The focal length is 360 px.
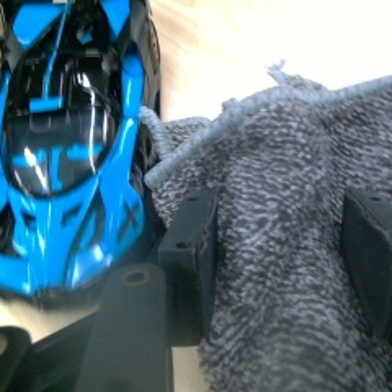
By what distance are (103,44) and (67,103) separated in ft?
0.114

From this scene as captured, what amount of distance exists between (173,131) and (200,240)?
0.062 metres

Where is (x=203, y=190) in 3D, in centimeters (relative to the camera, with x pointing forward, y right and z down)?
(10.3, 0.3, -0.2)

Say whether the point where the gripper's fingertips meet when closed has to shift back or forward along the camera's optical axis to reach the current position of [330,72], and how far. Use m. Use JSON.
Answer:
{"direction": "forward", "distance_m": 0.058}

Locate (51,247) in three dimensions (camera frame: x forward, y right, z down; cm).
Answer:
(12.3, -4.6, 1.7)

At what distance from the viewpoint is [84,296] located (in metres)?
0.124

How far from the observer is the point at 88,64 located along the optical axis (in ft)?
0.484

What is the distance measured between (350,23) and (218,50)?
2.93 inches

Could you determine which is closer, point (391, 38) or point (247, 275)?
point (247, 275)

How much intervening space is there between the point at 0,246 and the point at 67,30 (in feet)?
0.311

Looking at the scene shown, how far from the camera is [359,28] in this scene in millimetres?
180

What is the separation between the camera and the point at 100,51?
0.499 feet

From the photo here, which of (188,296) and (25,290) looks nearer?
(188,296)

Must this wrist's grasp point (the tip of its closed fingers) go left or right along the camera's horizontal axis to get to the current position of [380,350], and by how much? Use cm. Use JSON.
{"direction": "right", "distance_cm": 2.0}

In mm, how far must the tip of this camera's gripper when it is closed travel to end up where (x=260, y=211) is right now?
16

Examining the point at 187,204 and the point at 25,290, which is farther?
the point at 25,290

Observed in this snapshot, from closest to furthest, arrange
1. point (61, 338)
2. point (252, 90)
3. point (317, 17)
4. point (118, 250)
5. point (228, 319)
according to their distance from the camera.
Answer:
point (61, 338), point (228, 319), point (118, 250), point (252, 90), point (317, 17)

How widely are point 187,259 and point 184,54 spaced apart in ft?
0.479

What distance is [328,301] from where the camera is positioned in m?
0.085

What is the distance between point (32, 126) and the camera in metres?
0.138

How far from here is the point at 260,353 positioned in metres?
0.083

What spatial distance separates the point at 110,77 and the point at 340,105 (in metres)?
0.089

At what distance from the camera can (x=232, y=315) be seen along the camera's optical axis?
88 mm

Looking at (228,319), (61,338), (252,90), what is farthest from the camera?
(252,90)

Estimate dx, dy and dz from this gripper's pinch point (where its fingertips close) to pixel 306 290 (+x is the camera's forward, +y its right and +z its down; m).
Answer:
(-0.022, 0.002, 0.018)

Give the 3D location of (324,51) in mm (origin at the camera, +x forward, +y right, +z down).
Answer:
(176, 66, -75)

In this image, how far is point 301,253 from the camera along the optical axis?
94 millimetres
